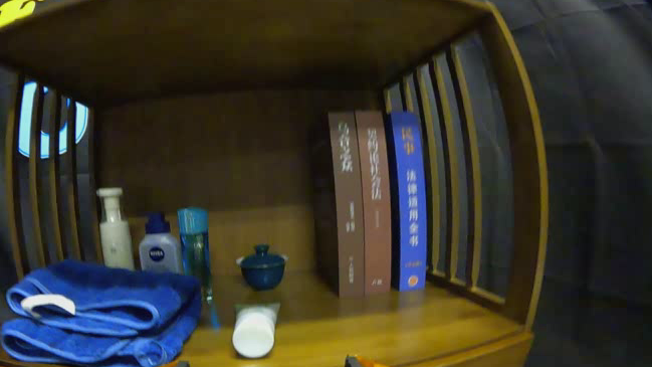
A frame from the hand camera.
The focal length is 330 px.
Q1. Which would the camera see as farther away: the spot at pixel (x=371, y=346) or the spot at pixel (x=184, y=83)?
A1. the spot at pixel (x=184, y=83)

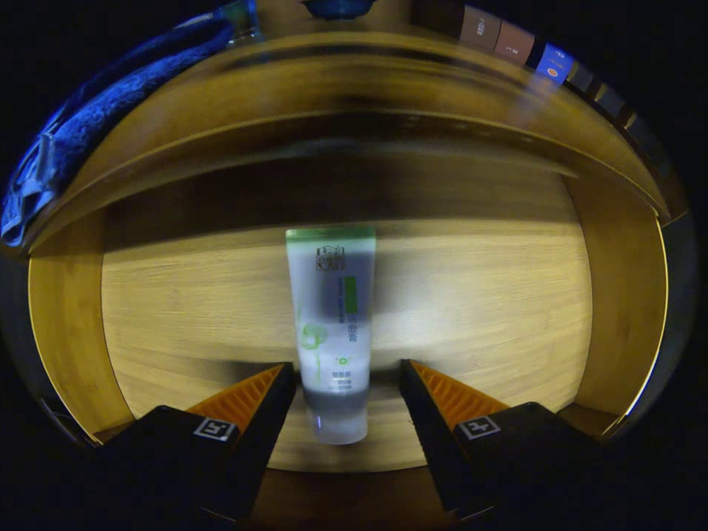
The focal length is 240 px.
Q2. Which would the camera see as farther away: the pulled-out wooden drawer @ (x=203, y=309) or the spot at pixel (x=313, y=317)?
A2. the pulled-out wooden drawer @ (x=203, y=309)

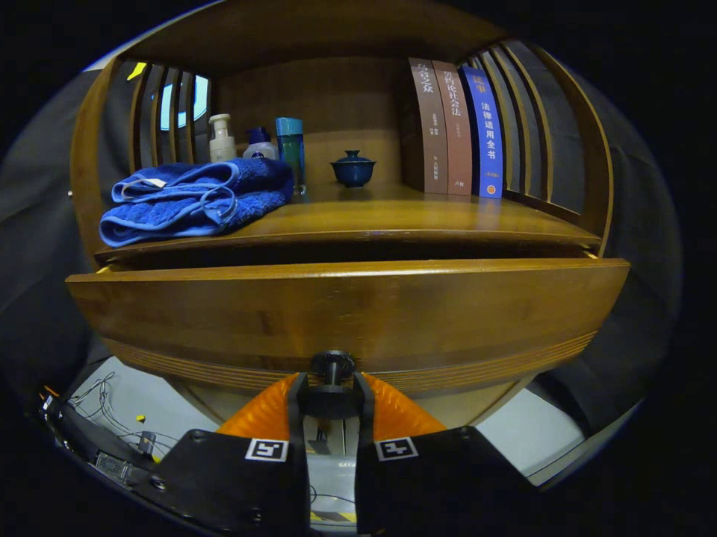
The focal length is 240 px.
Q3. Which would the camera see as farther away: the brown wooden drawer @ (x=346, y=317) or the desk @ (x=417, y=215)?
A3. the desk

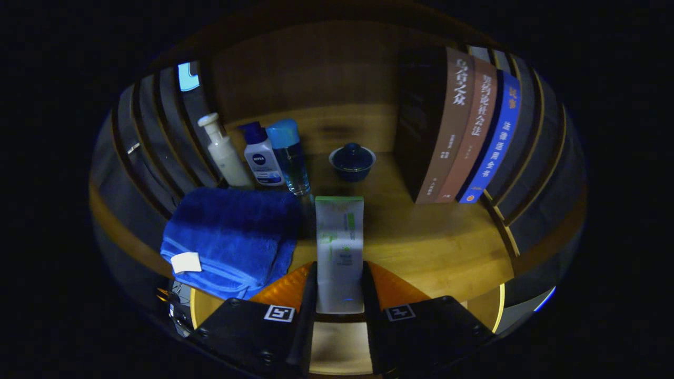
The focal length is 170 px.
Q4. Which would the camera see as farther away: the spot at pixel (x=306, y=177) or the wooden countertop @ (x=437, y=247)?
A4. the spot at pixel (x=306, y=177)

